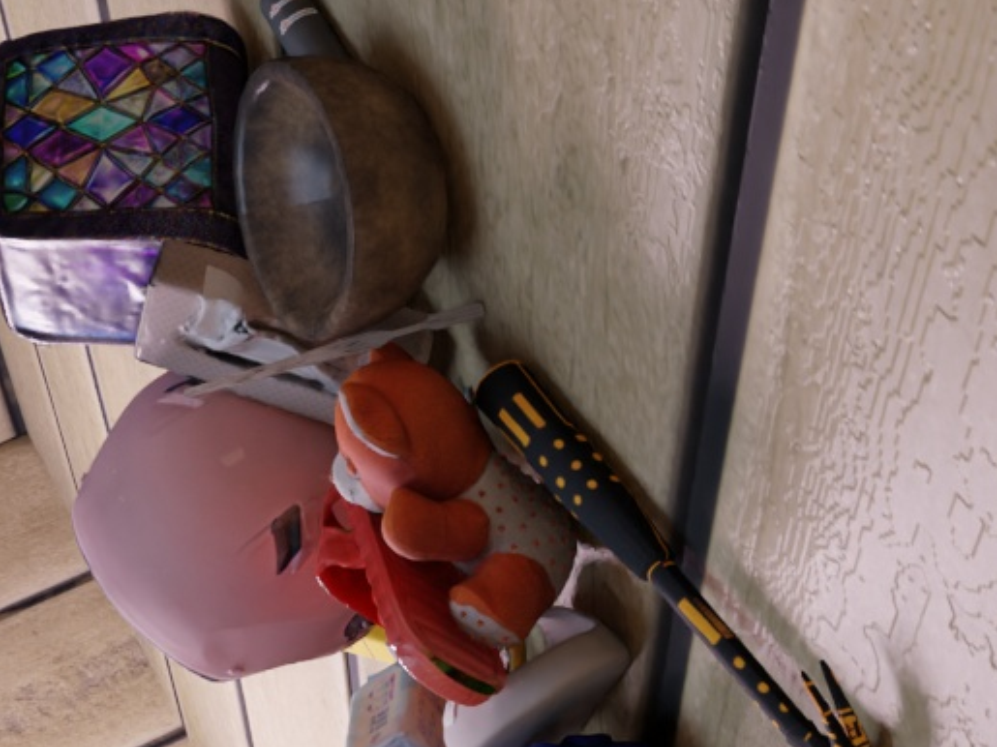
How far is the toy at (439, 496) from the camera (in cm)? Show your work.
Opposite edges: (346, 376), (553, 605)
True span parallel to the image plane: about 17.6 cm
Span in the image = sqrt((553 - 346)^2 + (605 - 376)^2) = 309 px
Focal length: about 1780 px
Depth = focal length * true span / span in the image = 1780 * 17.6 / 309 = 101.4 cm
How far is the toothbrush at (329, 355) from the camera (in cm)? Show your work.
Opposite edges: (181, 399), (485, 309)
True span parallel to the image plane: about 18.0 cm
Span in the image = sqrt((485 - 181)^2 + (399 - 309)^2) = 317 px
Depth = focal length * true span / span in the image = 1780 * 18.0 / 317 = 101.1 cm
